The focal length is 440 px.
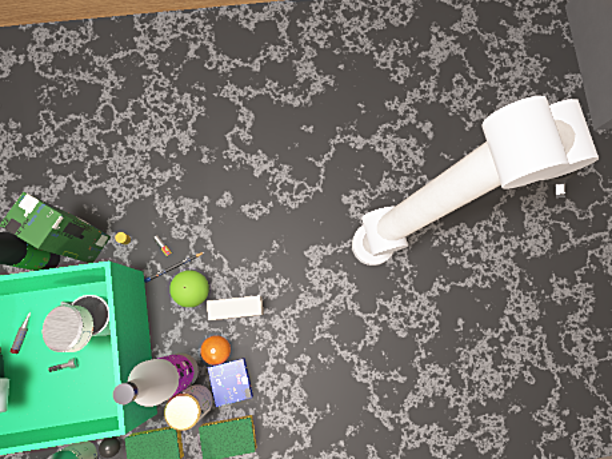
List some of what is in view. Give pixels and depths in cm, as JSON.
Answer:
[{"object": "can", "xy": [188, 407], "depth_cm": 79.3}, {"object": "block", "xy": [235, 307], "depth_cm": 90.0}]

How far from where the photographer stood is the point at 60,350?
30.88 inches

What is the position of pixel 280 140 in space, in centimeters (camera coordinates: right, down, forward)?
(-5.6, -20.1, 103.3)

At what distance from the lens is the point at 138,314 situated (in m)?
0.893

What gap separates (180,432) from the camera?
0.893 metres

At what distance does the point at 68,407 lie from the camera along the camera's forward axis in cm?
90.4

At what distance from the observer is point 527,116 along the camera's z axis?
0.458 metres

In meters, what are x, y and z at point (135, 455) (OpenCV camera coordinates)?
(-0.337, 0.448, 0.857)

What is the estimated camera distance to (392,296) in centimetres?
96.0

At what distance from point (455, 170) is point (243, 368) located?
1.929ft

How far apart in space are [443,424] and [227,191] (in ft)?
2.282

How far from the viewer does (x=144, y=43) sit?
1078 millimetres

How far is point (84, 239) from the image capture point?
891 millimetres
